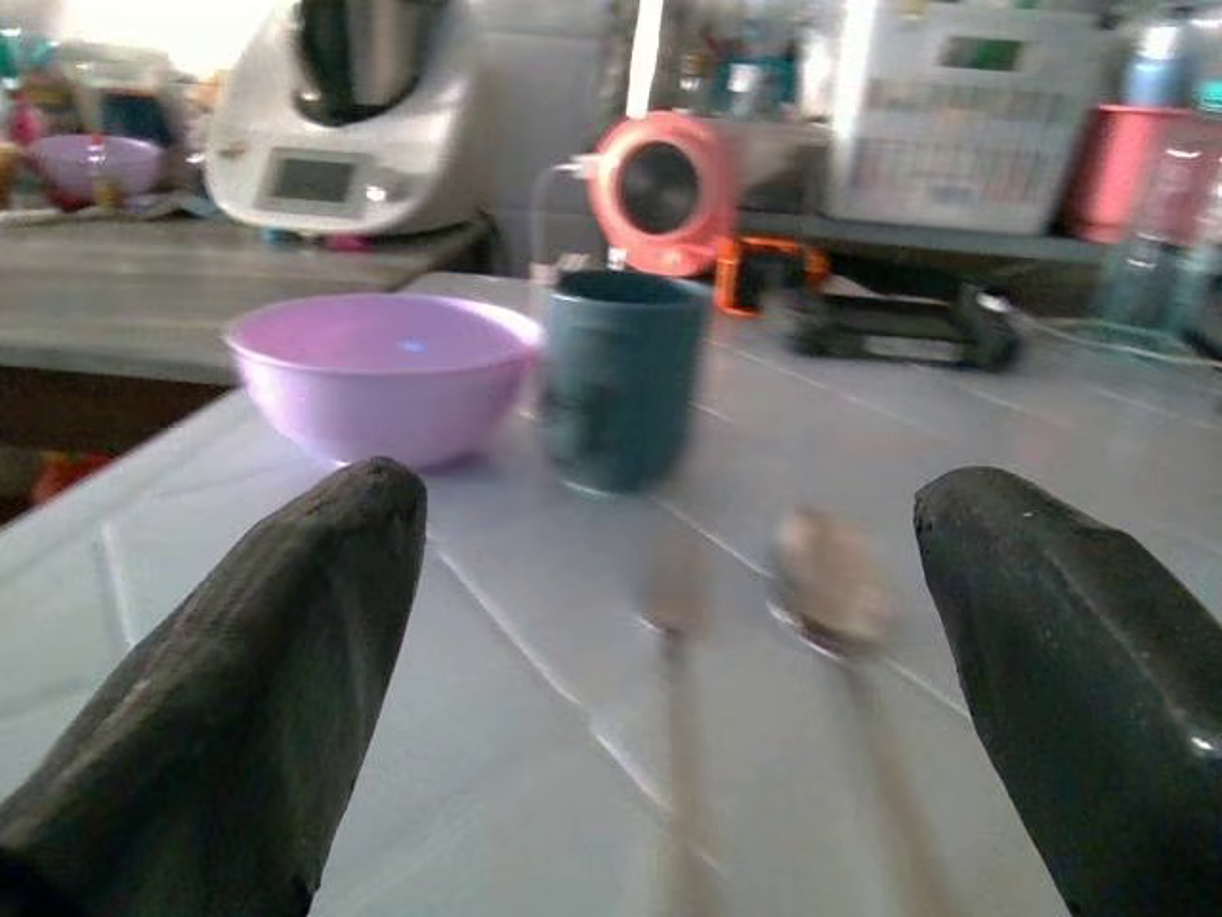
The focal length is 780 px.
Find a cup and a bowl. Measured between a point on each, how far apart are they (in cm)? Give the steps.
Cup: pixel (621, 348), depth ≈ 32.4 cm
Bowl: pixel (69, 161), depth ≈ 95.4 cm
Difference in the image plane ≈ 74.2 cm
Depth difference = 95.4 − 32.4 = 63.0 cm
Total distance = √(difference in the image plane² + depth difference²) = √(74.2² + 63.0²) = 97.3 cm
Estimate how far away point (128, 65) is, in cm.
106.8
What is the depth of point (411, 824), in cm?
19.7
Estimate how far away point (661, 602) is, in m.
0.292
